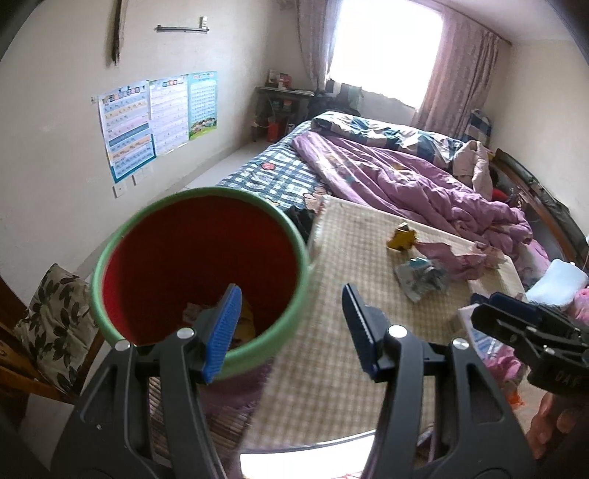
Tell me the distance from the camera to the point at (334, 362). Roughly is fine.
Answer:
20 centimetres
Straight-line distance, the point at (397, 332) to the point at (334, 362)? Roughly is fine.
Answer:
17 centimetres
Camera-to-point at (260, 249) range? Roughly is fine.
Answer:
31 centimetres
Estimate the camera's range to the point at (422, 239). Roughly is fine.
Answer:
38 centimetres
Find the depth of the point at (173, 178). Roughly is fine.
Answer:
164 centimetres
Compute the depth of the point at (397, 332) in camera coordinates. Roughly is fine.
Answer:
7 centimetres
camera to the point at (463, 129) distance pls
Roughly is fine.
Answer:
199 centimetres
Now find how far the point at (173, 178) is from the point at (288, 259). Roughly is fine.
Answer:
175 centimetres
